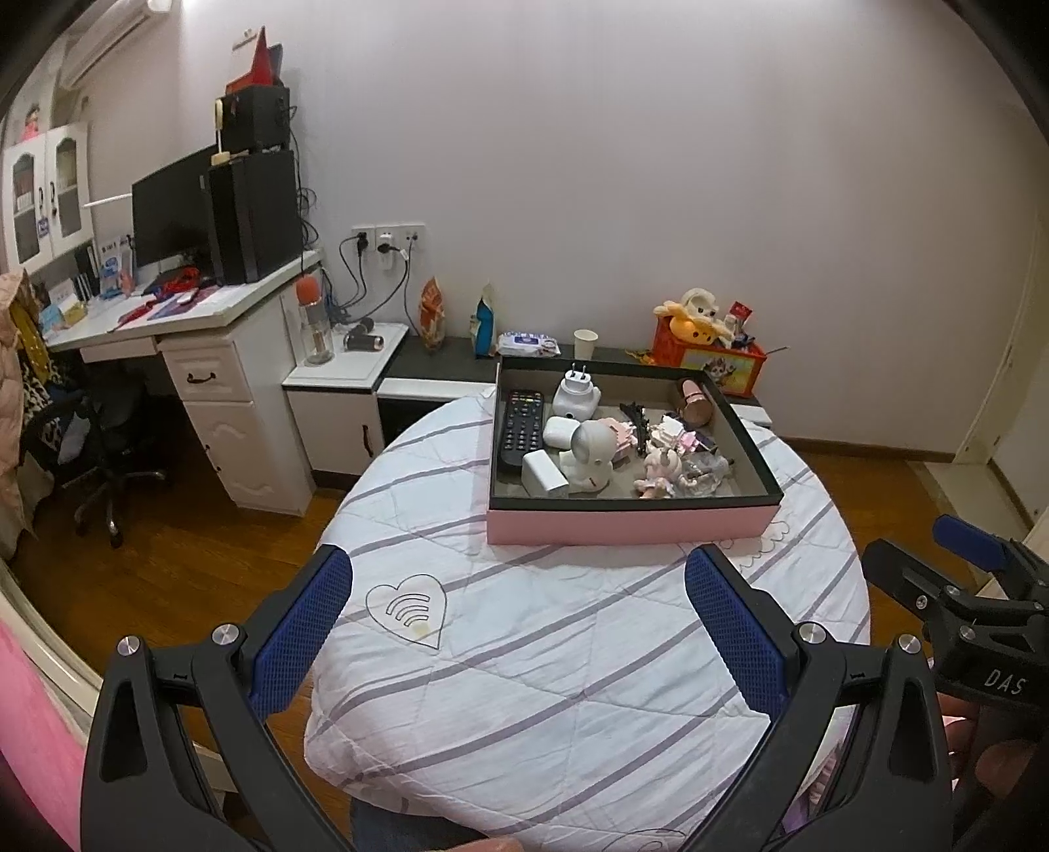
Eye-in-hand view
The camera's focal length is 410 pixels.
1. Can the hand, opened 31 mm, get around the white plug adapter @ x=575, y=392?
No
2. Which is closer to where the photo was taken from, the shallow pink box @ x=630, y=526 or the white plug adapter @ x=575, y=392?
The shallow pink box
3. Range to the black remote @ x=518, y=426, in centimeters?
Approximately 44.7 cm
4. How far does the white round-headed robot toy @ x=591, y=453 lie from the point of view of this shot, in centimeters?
Approximately 36.1 cm
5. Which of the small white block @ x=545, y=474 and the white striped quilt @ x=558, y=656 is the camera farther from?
The small white block
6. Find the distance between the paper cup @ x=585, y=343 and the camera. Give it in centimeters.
Approximately 120.6 cm
